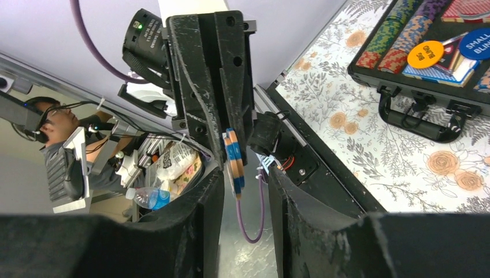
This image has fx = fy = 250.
**Question:** I want to know how far the handle at (443,134) is from the camera. I need it in centimeters. Format: JSON
**Answer:** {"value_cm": 38.6}

**Question:** Jaw opening for the poker chip at (393,61) (centimeters)? Format: JSON
**Answer:** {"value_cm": 3.6}

**Question:** Could you work out the distance between the poker chip at (393,61) and the handle at (443,134) (centimeters)? Format: JSON
**Answer:** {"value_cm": 15.0}

